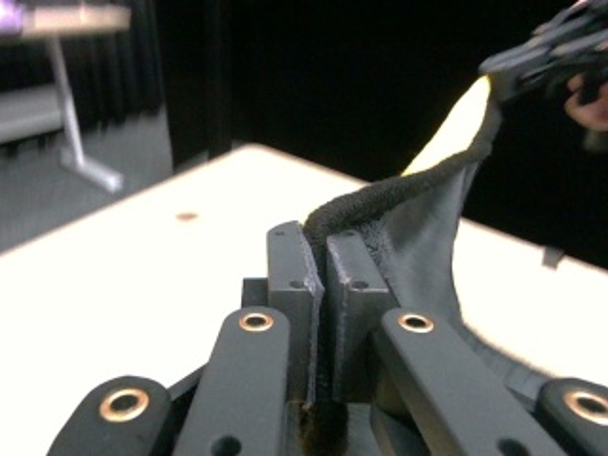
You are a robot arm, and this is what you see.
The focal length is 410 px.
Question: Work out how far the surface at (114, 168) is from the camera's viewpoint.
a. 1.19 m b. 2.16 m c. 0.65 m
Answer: b. 2.16 m

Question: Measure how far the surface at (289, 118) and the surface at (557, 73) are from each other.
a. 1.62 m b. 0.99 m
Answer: b. 0.99 m

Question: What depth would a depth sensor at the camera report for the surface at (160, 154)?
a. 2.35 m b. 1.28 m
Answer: a. 2.35 m

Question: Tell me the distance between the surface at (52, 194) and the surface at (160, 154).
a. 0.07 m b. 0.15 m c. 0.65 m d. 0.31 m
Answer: c. 0.65 m

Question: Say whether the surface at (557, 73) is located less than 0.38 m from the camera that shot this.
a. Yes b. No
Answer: a. Yes

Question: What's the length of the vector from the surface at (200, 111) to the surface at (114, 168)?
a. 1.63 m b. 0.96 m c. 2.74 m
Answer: b. 0.96 m

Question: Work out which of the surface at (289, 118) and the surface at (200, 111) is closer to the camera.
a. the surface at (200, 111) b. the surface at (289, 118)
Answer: b. the surface at (289, 118)

